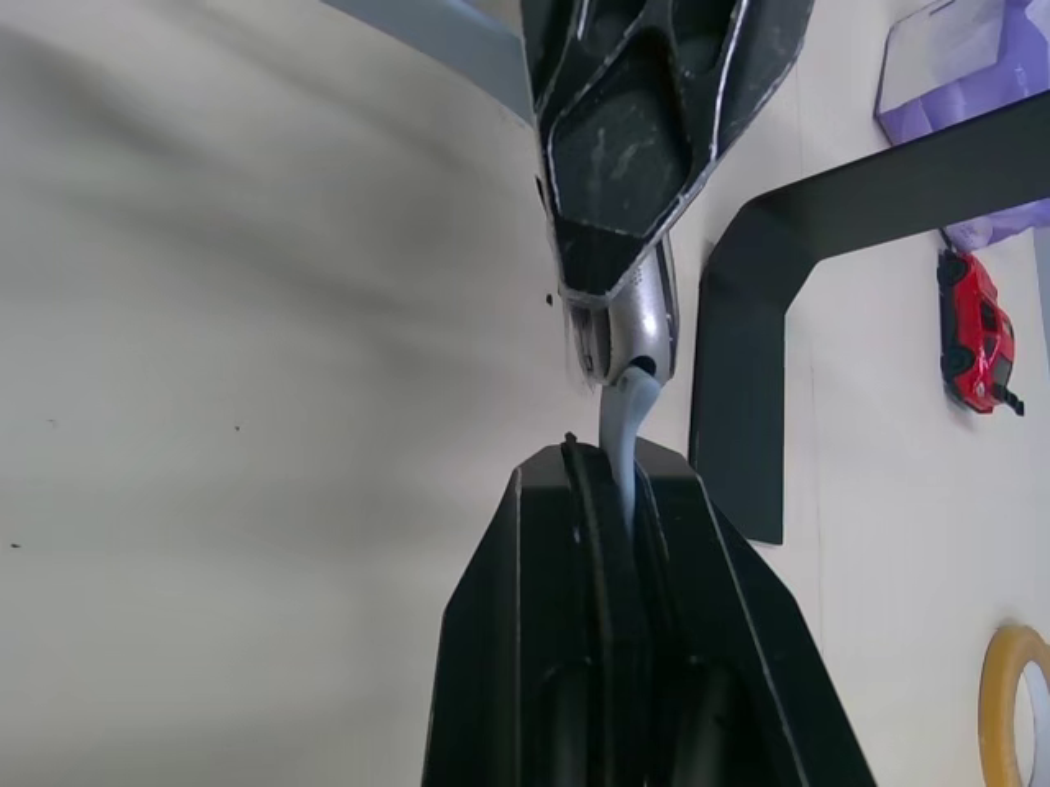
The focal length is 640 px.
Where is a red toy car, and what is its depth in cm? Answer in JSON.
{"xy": [975, 327], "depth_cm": 36.4}
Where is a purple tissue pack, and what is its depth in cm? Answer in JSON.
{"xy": [963, 58], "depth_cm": 31.6}
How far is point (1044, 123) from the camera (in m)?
0.160
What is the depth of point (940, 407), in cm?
36.3
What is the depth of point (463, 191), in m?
0.160
